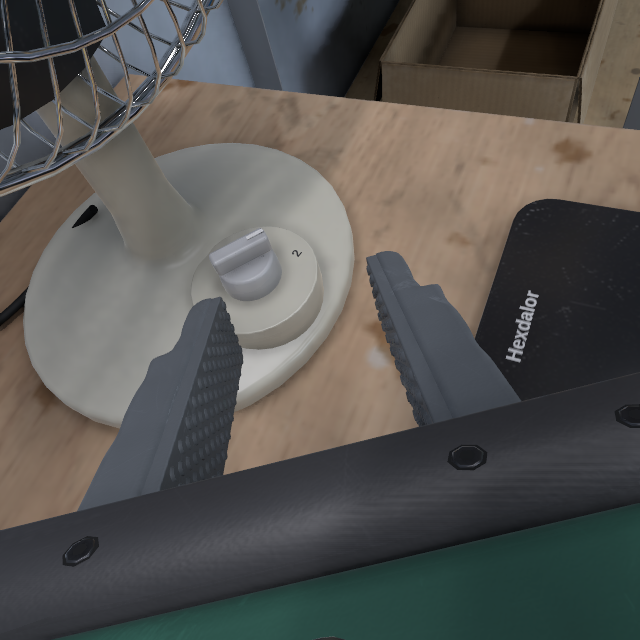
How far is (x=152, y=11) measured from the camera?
1.648 feet

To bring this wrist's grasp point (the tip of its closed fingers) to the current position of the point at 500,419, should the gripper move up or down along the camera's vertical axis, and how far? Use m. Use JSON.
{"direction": "down", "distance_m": 0.017}

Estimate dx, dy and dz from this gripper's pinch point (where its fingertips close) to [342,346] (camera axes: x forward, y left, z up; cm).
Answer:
(11.5, -1.8, -1.8)

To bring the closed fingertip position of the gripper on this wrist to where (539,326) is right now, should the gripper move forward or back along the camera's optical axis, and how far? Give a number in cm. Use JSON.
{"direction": "forward", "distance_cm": 7.9}

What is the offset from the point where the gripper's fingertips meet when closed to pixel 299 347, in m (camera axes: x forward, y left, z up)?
(0.103, 0.005, -0.018)

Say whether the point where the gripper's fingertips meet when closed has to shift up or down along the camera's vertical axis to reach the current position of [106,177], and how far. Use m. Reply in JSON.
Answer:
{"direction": "up", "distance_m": 0.063}

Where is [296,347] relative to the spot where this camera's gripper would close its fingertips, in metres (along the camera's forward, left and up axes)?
(0.103, 0.006, -0.018)

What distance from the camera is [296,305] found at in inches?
10.86

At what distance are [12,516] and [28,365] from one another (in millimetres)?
91

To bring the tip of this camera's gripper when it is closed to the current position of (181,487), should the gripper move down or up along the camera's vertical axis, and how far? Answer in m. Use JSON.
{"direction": "down", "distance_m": 0.027}

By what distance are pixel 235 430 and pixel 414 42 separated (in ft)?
2.214

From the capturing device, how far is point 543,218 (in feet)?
0.976

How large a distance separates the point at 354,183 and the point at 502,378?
283 mm

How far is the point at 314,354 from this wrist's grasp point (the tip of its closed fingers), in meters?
0.118

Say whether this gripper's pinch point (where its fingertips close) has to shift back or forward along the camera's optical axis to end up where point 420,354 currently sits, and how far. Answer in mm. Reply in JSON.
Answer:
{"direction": "back", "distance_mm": 71}

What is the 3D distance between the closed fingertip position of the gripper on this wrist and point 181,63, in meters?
0.101

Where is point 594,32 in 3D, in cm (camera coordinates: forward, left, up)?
(63.1, -31.5, 32.9)

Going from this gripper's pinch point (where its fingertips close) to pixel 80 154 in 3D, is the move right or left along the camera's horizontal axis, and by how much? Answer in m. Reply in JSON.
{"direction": "left", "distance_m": 0.084}

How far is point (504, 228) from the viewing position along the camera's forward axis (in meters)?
0.321

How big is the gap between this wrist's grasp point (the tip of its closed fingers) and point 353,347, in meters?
0.118
